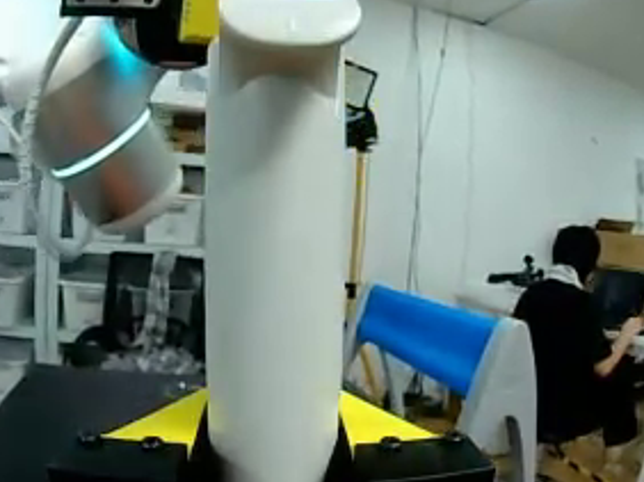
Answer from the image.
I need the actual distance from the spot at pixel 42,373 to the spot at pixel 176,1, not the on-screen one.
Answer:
0.89 m
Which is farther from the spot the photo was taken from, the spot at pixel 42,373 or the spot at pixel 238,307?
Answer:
The spot at pixel 42,373
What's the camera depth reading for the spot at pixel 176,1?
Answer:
0.18 m
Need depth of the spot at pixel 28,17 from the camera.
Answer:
2.21 m
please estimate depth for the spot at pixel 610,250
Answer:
3.38 m
